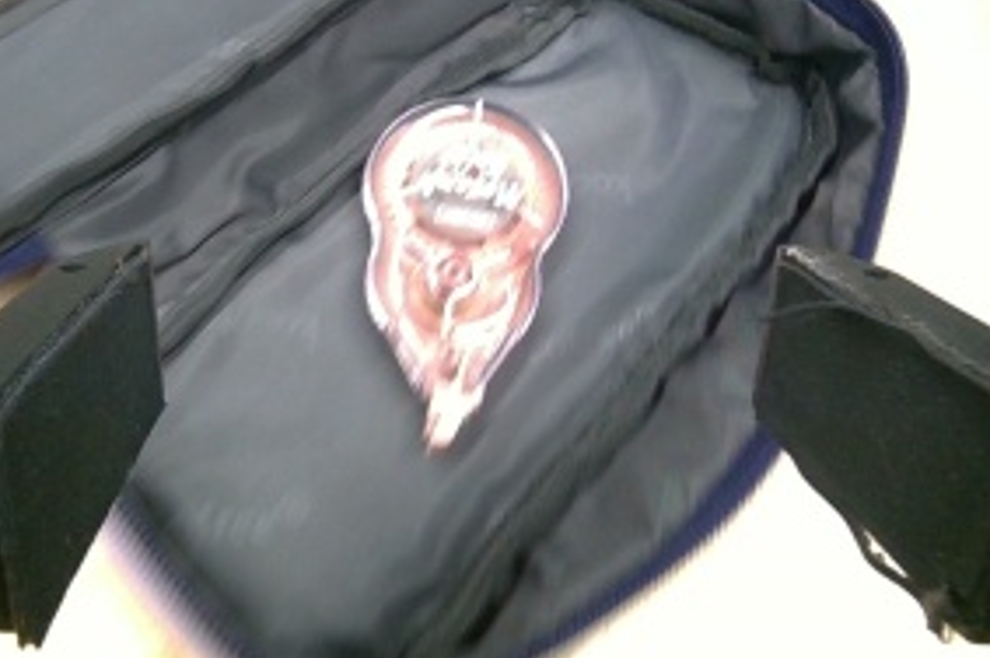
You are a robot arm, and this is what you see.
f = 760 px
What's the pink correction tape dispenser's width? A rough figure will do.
45 millimetres
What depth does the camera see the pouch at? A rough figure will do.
182 millimetres
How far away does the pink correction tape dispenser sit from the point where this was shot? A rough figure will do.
219 millimetres
